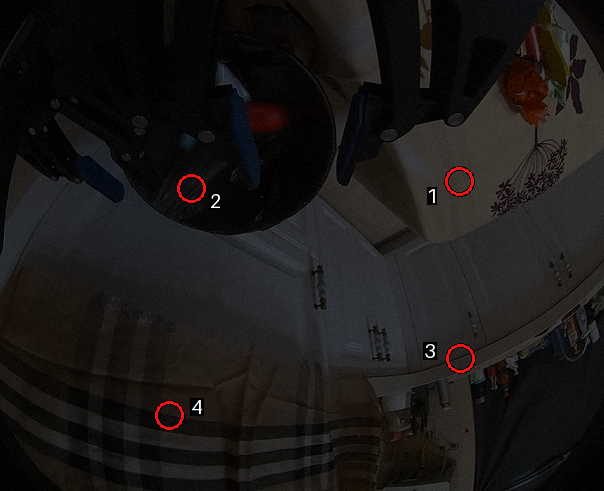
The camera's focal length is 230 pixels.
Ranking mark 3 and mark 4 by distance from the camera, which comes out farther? Mark 3
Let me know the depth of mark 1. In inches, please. About 7.2 inches
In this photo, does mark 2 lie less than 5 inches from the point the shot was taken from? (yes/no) No
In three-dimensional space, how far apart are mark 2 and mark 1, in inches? About 13.6 inches
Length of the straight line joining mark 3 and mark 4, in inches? About 37.2 inches
